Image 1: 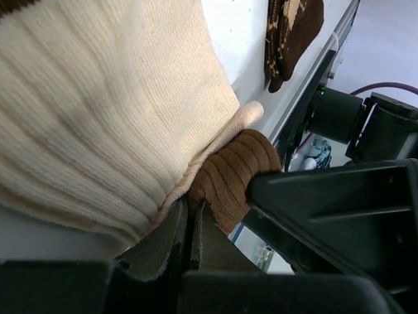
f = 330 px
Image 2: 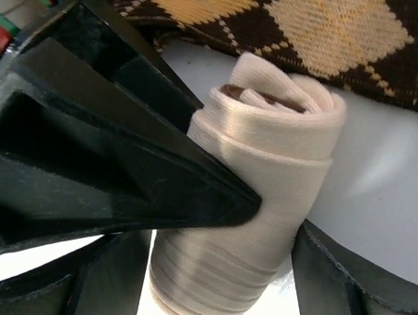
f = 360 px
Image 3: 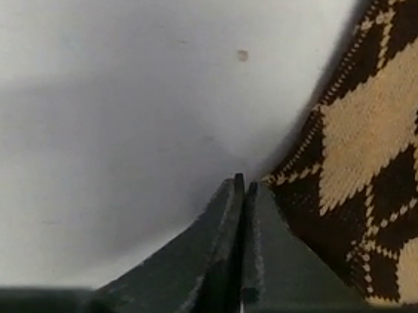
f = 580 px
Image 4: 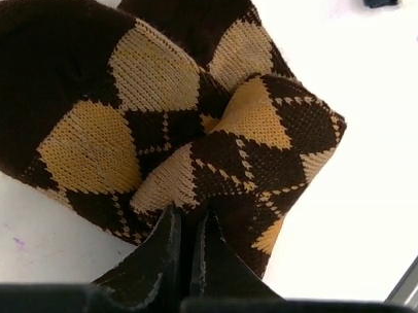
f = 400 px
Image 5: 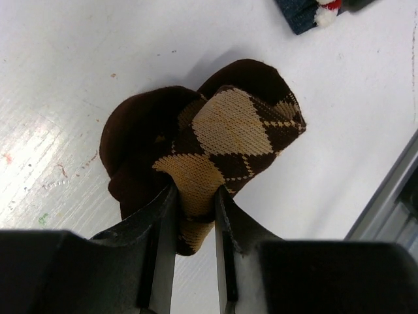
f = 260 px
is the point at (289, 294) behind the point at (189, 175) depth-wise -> No
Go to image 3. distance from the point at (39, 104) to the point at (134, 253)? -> I get 0.050m.
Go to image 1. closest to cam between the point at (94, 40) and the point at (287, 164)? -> Going with the point at (94, 40).
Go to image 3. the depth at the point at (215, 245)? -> The point at (215, 245) sits about 0.099m away.
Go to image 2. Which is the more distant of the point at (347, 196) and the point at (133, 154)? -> The point at (347, 196), it's more distant.
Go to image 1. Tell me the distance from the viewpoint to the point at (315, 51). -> I'd estimate 0.380m.
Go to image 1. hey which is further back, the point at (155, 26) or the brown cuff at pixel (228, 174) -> My answer is the brown cuff at pixel (228, 174).
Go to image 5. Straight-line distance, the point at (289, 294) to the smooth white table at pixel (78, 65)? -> About 0.154m apart.
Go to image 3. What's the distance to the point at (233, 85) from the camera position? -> It's about 0.145m away.
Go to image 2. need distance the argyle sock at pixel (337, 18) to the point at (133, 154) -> The distance is about 0.081m.
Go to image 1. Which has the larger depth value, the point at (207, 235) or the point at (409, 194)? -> The point at (409, 194), by depth.
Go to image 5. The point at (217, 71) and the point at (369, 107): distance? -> Straight line: 0.149m.
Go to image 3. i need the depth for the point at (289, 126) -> Its depth is about 0.159m.
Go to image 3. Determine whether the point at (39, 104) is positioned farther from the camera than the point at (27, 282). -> No
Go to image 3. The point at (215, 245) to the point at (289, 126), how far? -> Around 0.067m, point to point.
